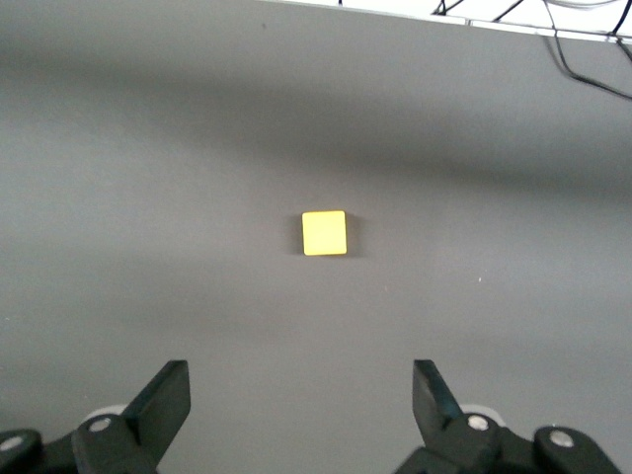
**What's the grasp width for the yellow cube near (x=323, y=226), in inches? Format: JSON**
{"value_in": 1.9}

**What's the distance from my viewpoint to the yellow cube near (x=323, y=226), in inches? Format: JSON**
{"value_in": 17.8}

